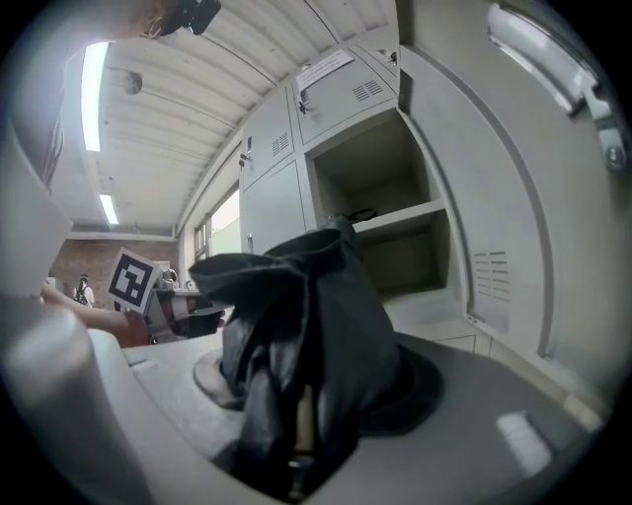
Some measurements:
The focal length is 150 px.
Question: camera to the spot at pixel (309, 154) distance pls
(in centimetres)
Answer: 35.0 centimetres

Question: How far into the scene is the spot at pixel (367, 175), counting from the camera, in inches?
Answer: 20.3 inches

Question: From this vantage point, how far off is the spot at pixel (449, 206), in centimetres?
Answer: 18.4 centimetres

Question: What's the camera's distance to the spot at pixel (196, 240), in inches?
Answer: 127.2 inches

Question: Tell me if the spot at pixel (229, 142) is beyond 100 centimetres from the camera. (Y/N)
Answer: Y

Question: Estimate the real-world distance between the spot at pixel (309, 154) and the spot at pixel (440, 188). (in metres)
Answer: 0.311 metres

